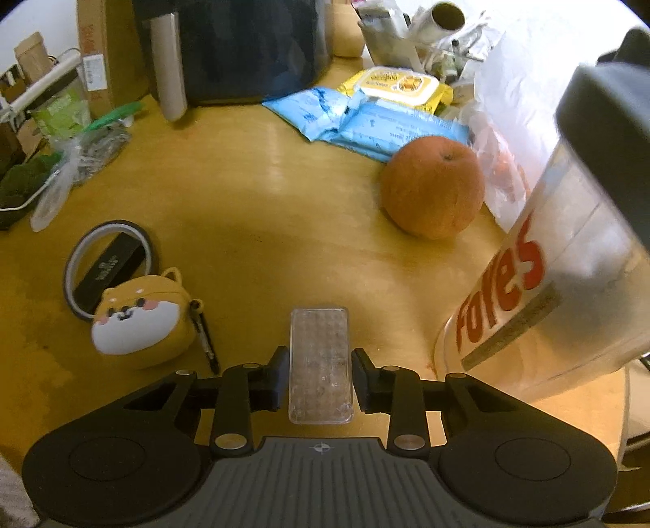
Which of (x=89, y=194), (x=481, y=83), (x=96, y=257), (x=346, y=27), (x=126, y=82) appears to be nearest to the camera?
(x=481, y=83)

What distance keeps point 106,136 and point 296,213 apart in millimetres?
309

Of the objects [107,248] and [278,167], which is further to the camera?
[278,167]

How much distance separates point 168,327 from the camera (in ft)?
0.48

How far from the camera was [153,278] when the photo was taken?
16.0 cm

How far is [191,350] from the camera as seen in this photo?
0.582 feet

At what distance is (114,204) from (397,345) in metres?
0.29

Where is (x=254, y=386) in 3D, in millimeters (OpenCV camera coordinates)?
(-22, 35, 98)

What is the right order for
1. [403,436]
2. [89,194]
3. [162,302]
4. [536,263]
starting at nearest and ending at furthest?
1. [403,436]
2. [536,263]
3. [162,302]
4. [89,194]

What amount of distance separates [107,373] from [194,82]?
1.125ft

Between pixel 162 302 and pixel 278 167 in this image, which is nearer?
pixel 162 302

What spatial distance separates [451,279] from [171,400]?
0.20m

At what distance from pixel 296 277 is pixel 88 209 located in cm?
24.6

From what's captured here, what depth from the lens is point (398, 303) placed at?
198mm

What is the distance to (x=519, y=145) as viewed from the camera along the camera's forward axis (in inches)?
6.33

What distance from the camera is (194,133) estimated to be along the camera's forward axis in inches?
12.20

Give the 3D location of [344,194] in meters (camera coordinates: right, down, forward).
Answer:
(0.020, -0.074, 0.250)

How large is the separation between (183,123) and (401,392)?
393 mm

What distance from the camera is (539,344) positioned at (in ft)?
0.27

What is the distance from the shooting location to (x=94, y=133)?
0.28m

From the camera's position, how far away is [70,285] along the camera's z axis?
0.596ft

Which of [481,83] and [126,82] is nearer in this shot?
[481,83]

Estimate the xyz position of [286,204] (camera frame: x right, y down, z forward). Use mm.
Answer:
(-28, -63, 243)
